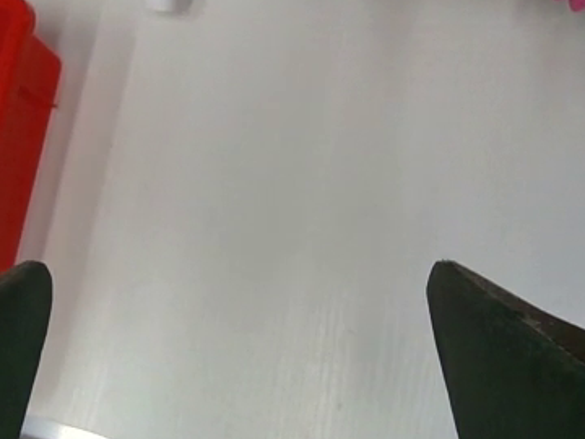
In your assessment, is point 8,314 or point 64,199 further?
point 64,199

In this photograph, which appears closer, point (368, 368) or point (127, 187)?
point (368, 368)

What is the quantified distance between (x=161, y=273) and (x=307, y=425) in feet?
0.460

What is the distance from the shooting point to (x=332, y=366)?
410 millimetres

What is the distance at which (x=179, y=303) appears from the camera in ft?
1.432

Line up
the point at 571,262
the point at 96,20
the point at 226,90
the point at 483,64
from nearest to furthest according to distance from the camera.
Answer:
the point at 571,262 → the point at 483,64 → the point at 226,90 → the point at 96,20

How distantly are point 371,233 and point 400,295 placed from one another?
43mm

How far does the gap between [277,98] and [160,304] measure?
0.543ft

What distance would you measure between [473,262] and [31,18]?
0.334 meters

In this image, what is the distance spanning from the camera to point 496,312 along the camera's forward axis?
0.374 feet

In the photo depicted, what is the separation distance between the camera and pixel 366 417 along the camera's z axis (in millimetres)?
401

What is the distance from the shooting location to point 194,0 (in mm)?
475

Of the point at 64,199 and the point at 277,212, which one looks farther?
the point at 64,199

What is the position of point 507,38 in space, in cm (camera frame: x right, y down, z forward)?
(14.2, -12.0, 42.2)

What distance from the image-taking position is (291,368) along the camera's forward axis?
0.414 metres

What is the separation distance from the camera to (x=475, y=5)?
43.1cm

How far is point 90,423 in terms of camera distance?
0.435 meters

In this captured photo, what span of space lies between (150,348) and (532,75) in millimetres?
311

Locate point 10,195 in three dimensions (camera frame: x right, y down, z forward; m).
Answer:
(-0.201, -0.017, 0.440)

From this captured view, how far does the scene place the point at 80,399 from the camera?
0.439 metres

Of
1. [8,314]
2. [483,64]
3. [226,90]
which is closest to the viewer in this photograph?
[8,314]

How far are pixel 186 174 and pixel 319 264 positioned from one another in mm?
115

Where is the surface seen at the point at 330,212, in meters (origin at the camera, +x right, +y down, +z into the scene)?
(0.025, -0.005, 0.426)
